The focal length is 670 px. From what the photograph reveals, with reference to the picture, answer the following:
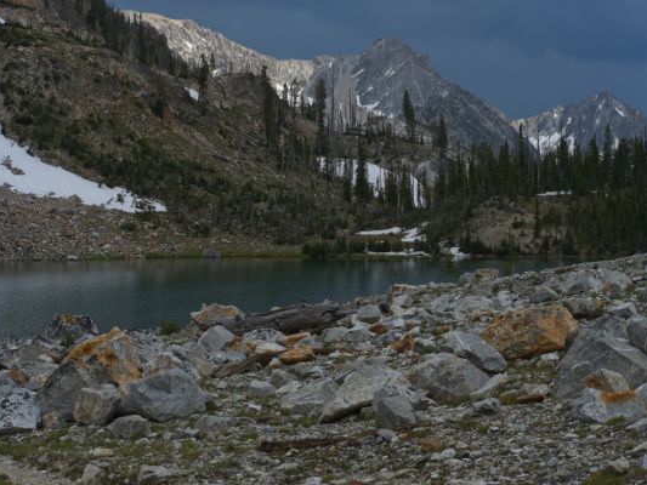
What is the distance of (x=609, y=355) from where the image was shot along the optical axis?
42.8 feet

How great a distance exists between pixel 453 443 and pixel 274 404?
661cm

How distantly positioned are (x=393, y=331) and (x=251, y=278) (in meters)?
51.8

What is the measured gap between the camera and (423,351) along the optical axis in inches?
793

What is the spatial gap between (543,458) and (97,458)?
29.4ft

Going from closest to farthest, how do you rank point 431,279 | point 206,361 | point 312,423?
point 312,423
point 206,361
point 431,279

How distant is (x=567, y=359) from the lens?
14150mm

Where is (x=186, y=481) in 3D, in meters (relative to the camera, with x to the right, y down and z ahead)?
(-2.41, 4.21, 11.72)

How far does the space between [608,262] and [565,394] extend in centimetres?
3088

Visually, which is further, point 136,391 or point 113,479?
point 136,391

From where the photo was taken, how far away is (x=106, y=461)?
13.5 m

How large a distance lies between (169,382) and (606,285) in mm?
17269

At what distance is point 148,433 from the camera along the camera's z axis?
15.3 metres

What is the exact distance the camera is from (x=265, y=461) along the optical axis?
40.4ft

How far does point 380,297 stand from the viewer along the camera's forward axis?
138 ft

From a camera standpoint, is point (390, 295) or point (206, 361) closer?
point (206, 361)

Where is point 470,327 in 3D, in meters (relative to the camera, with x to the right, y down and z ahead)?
(4.88, 2.85, 22.25)

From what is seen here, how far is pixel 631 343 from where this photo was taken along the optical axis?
47.6 ft

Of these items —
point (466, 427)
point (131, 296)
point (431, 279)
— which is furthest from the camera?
point (431, 279)

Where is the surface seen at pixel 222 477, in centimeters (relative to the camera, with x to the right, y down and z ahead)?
(-179, 417, 1186)

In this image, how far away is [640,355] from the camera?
42.5 ft

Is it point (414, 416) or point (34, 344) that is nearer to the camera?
point (414, 416)

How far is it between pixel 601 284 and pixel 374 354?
10.4 meters
